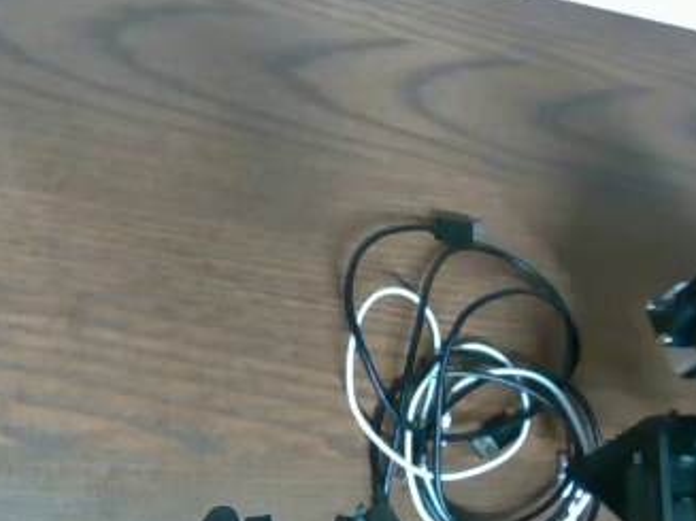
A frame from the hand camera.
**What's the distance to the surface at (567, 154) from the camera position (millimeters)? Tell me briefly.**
The depth of the surface at (567, 154) is 513 millimeters.

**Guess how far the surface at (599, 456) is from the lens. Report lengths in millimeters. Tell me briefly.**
The surface at (599, 456) appears at a camera distance of 359 millimeters.

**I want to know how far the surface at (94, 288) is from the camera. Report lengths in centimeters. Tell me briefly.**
The surface at (94, 288) sits 37.9 centimeters from the camera.

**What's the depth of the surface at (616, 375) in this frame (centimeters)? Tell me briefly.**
Along the camera's viewing axis, the surface at (616, 375) is 47.0 centimeters out.

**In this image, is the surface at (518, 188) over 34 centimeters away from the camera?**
Yep

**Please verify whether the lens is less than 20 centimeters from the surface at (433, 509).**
Nope

